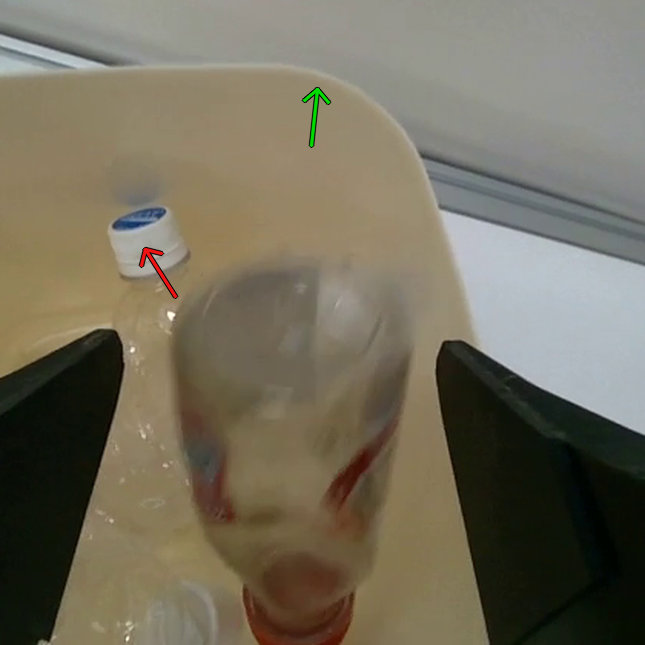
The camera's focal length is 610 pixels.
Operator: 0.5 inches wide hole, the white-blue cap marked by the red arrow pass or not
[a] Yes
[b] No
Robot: [b] No
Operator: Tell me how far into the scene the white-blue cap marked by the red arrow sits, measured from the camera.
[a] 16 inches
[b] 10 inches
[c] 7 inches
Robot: [b] 10 inches
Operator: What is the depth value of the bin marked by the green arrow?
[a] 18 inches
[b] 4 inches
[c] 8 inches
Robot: [c] 8 inches
